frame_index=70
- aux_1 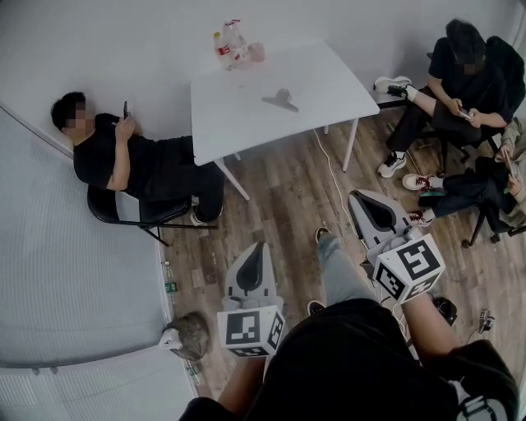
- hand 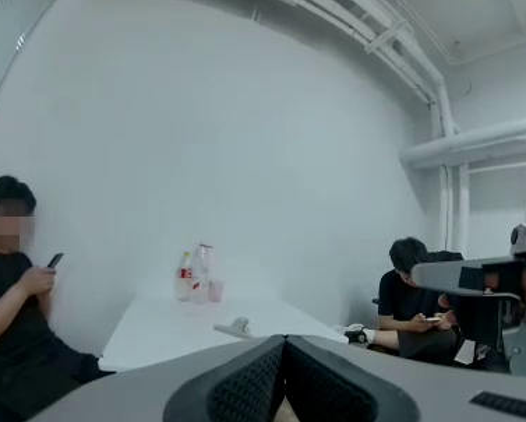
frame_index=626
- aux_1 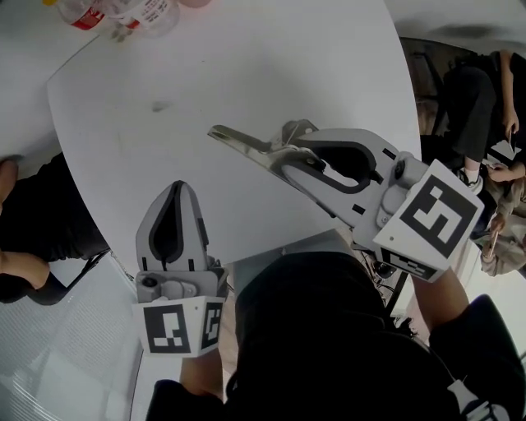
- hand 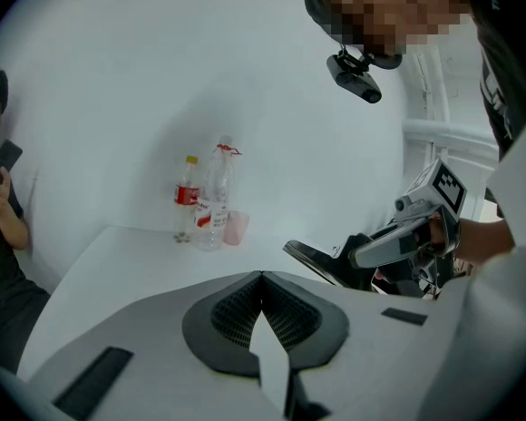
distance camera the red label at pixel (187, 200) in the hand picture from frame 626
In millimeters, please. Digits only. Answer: 322
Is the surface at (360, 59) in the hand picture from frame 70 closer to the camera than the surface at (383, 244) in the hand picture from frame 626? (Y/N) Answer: N.
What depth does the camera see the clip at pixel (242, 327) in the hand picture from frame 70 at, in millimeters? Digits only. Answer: 686
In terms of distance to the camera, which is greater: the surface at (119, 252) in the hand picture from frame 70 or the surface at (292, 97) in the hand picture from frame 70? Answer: surface at (292, 97) in the hand picture from frame 70
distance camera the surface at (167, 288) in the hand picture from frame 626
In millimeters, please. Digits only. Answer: 216
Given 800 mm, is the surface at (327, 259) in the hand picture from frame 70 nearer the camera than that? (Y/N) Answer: N.
